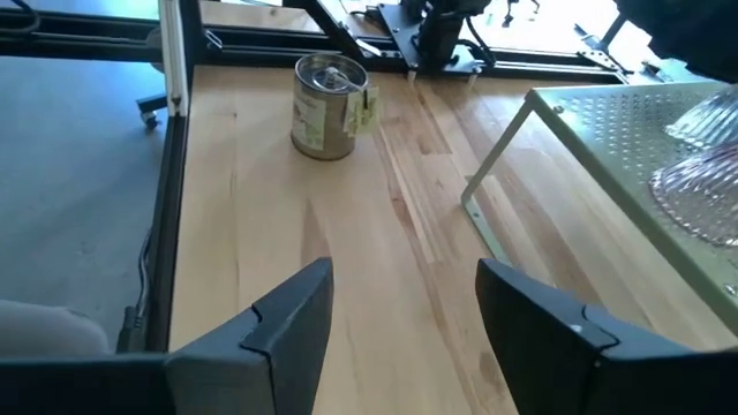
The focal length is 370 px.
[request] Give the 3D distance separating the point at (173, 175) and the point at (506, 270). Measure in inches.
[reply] about 14.8 inches
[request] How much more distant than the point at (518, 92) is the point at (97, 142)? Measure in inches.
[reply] about 31.0 inches
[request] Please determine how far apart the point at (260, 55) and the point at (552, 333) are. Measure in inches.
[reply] about 21.4 inches
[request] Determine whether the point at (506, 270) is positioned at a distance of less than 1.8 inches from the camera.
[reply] no
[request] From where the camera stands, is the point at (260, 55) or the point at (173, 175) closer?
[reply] the point at (173, 175)
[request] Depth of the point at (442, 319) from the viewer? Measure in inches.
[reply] about 13.3 inches
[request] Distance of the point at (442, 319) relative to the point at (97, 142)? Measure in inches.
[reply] about 62.8 inches
